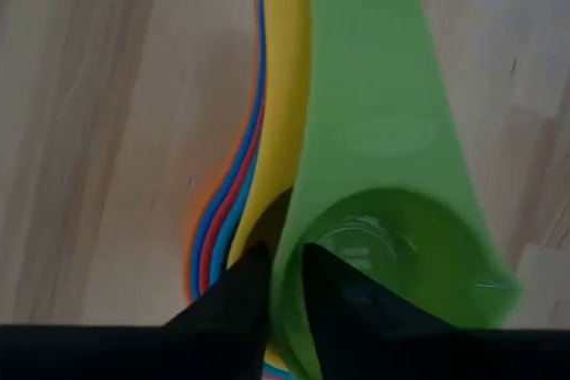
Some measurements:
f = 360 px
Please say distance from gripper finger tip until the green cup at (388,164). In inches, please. 1.6
